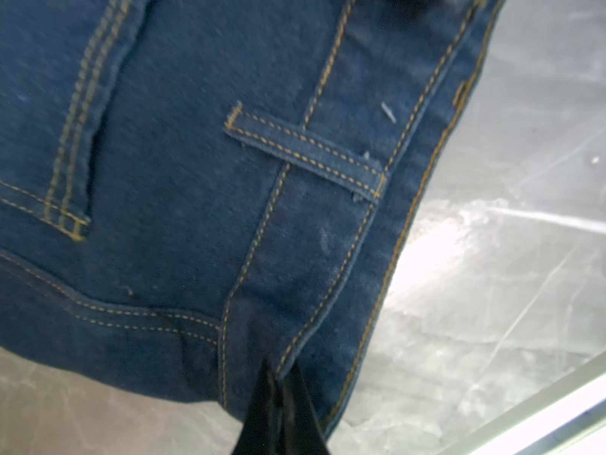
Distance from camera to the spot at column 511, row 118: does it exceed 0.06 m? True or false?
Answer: true
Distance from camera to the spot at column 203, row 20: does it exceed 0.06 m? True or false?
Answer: true
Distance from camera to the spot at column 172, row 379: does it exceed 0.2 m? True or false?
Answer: false
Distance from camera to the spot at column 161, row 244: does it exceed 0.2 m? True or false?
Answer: false
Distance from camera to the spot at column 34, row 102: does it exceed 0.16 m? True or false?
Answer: false
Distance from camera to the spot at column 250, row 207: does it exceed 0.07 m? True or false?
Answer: true
